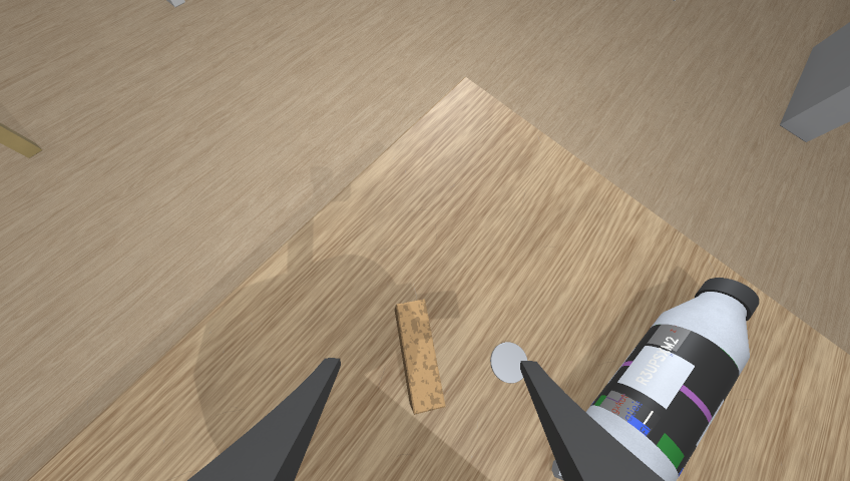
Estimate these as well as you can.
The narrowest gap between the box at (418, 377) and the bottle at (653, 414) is 83 mm.
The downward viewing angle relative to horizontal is 70°.
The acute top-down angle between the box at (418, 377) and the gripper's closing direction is 78°.
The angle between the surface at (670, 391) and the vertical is 60°.
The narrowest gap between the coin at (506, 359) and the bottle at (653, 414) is 38 mm.
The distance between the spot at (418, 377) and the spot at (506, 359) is 70 mm.
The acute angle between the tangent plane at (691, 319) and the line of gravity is 35°.
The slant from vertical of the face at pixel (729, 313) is 62°.
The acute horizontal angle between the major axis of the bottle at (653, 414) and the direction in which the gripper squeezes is 42°.
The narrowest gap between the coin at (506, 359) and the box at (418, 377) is 40 mm.
